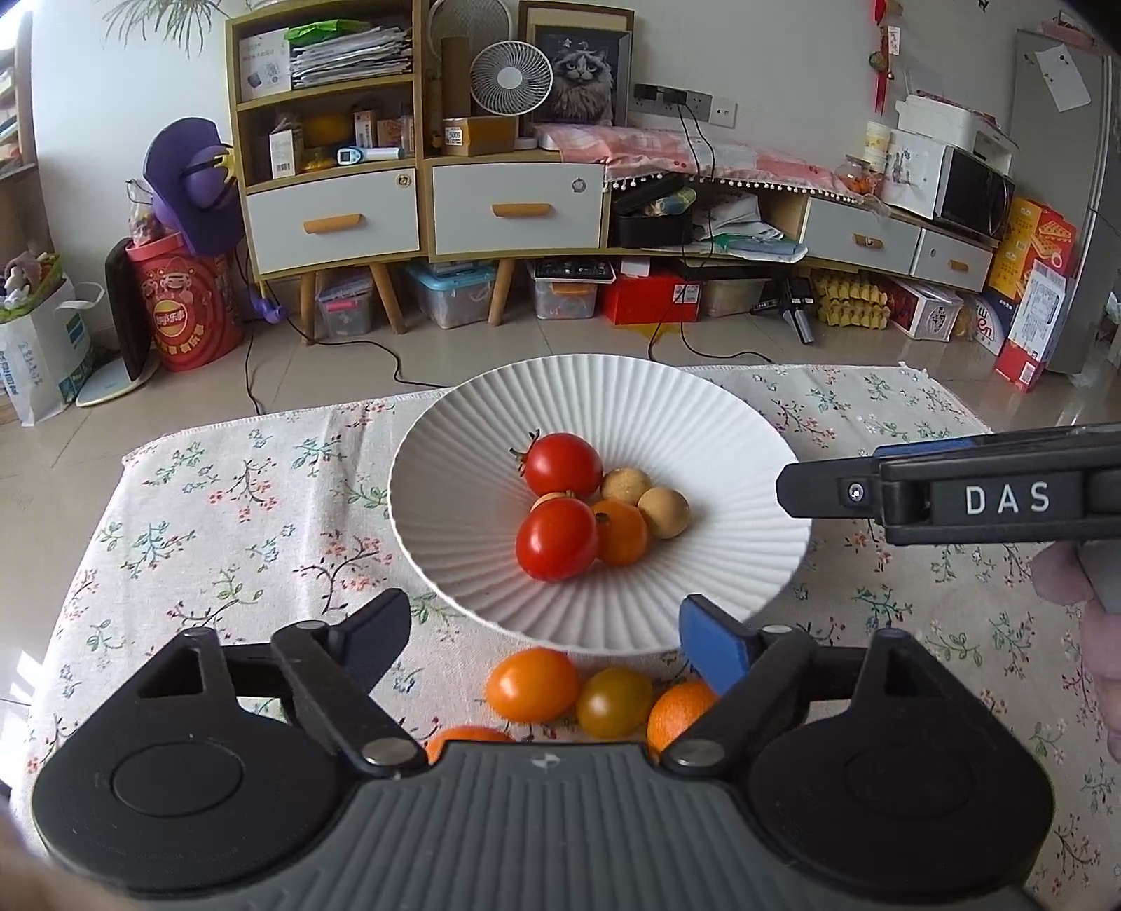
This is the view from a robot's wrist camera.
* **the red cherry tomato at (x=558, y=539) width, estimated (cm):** 3.5
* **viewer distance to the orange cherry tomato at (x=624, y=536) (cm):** 24.0
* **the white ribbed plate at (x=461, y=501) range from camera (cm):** 26.4
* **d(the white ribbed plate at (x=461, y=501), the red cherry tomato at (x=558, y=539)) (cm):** 6.8
